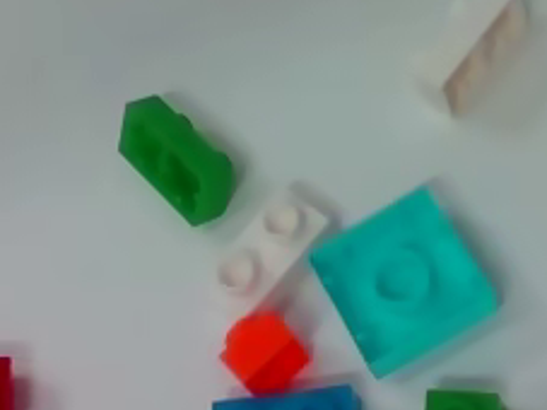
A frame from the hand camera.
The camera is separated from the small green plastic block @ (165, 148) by 0.35 m.
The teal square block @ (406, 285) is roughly 0.03 m across.
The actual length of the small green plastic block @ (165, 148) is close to 0.04 m.
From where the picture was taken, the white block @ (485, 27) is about 0.34 m away.
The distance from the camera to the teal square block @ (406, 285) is 0.32 m.
